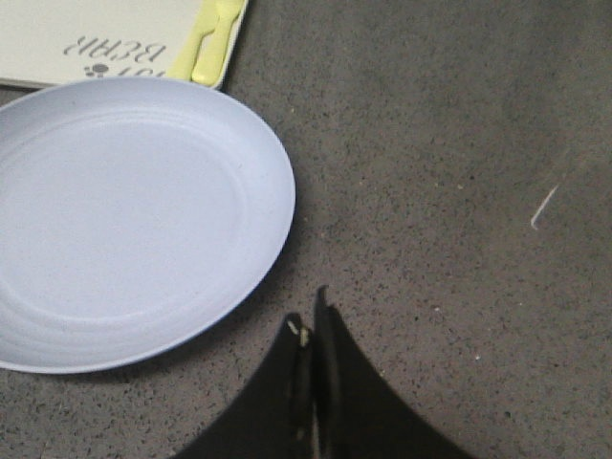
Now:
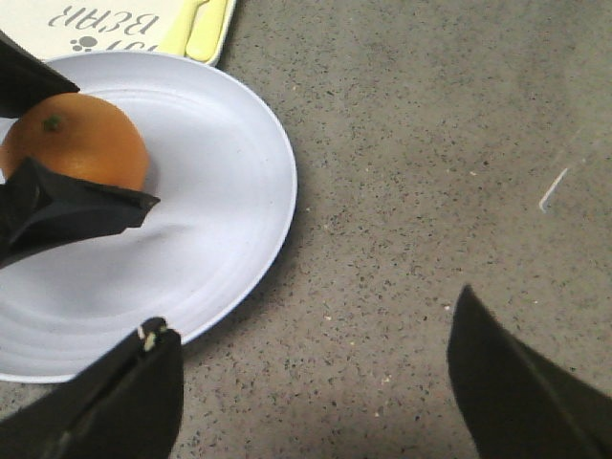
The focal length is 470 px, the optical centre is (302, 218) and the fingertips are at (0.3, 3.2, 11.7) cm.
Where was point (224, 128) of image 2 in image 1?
[226, 145]
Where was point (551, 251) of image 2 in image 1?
[534, 258]
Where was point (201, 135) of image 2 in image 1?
[204, 151]
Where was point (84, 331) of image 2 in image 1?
[95, 329]
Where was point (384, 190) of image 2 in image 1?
[377, 202]
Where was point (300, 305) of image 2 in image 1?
[298, 306]
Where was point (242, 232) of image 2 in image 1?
[244, 240]
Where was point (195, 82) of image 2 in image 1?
[200, 104]
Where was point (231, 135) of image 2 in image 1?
[233, 151]
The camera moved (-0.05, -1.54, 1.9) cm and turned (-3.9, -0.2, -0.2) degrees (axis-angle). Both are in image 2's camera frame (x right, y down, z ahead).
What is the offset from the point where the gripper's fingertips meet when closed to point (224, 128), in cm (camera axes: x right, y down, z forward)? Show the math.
In image 1: (226, 145)
Lens distortion: small
Without the rotation = (226, 145) rotated by (3.9, 0.2, 0.2) degrees = (227, 112)
Disparity in y = 112 - 128 = -16 px
Pixels from centre = 112 - 218 = -106 px
Depth = (focal length * move down - pixels from centre * move ahead) / disparity = (470 * (-1.54) - (-106) * 1.9) / (-16) = (-723.8 - (-201.4)) / (-16) = -522.4 / (-16) = 32.6 cm
Right of the camera = (x - centre x) * depth / focal length = (224 - 302) * 32.6 / 470 = -5.4 cm
Down from the camera = (y - centre y) * depth / focal length = (128 - 218) * 32.6 / 470 = -6.2 cm
Offset = (right, down, depth) - fingertips = (-5.4, -6.2, 32.6) - (0.3, 3.2, 11.7) = (-5.7, -9.4, 20.9) cm
Would the fingertips close on that exact spot? no
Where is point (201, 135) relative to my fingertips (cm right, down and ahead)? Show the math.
In image 1: (204, 151)
Lens distortion: small
Without the rotation = (204, 151) rotated by (3.9, 0.2, 0.2) degrees = (205, 118)
Disparity in y = 118 - 135 = -17 px
Pixels from centre = 118 - 218 = -100 px
Depth = (focal length * move down - pixels from centre * move ahead) / disparity = (470 * (-1.54) - (-100) * 1.9) / (-17) = (-723.8 - (-190)) / (-17) = -533.8 / (-17) = 31.4 cm
Right of the camera = (x - centre x) * depth / focal length = (201 - 302) * 31.4 / 470 = -6.7 cm
Down from the camera = (y - centre y) * depth / focal length = (135 - 218) * 31.4 / 470 = -5.5 cm
Offset = (right, down, depth) - fingertips = (-6.7, -5.5, 31.4) - (0.3, 3.2, 11.7) = (-7.0, -8.7, 19.7) cm
Would the fingertips close on that exact spot? no
